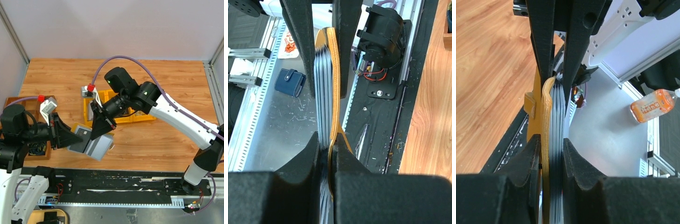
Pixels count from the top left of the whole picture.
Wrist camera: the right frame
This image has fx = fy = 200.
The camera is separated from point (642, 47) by 32.4 inches.
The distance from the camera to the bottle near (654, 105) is 32.0 inches.
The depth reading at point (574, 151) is 4.4 inches.
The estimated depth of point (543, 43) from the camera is 5.3 inches.
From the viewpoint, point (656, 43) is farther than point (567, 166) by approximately 27.7 inches.
